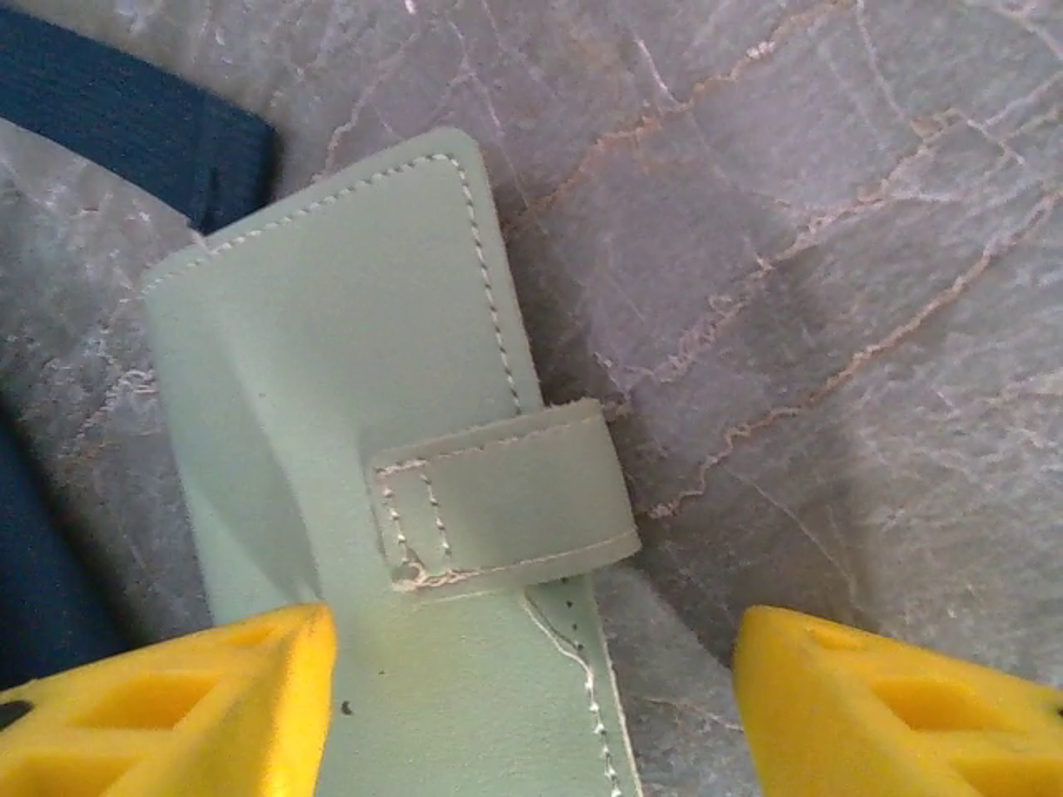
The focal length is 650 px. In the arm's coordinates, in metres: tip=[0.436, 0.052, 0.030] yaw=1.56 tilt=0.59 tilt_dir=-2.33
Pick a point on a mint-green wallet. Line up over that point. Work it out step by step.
Mint-green wallet: at (377, 465)
Spot straight below the gripper: (540, 637)
Error right in the image ≈ -0.021 m
Error up in the image ≈ 0.025 m
Image right, in the arm's axes = (cos(yaw), sin(yaw)) = (cos(1.56), sin(1.56)) = (0.011, 1.000)
Image up, in the arm's axes = (-sin(yaw), cos(yaw)) = (-1.000, 0.011)
Move = error right * image right + error up * image up = -0.021 * (0.011, 1.000) + 0.025 * (-1.000, 0.011) = (-0.025, -0.021) m
New position = tip + move = (0.436, 0.052) + (-0.025, -0.021) = (0.411, 0.031) m
Length of the move = sqrt((-0.025)^2 + (-0.021)^2) = 0.033 m
Lined up before the move (within 0.02 m)? 0.033 >= 0.02, so no
